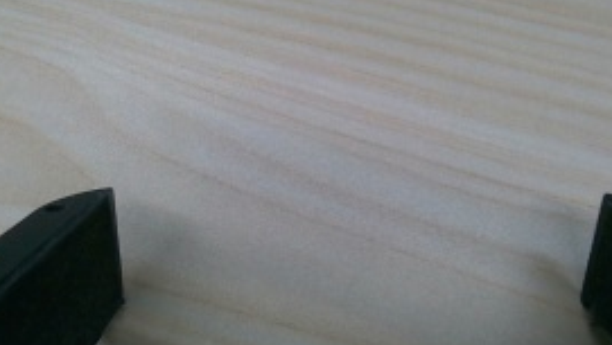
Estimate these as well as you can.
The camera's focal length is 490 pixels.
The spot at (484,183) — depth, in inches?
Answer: 4.3 in
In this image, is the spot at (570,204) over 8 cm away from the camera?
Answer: yes
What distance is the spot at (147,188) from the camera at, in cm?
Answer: 10.7 cm
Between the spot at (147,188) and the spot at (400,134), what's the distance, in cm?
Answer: 5.8 cm
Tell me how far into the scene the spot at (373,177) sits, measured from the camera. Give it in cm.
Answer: 10.9 cm
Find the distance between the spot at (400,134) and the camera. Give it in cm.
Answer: 11.4 cm
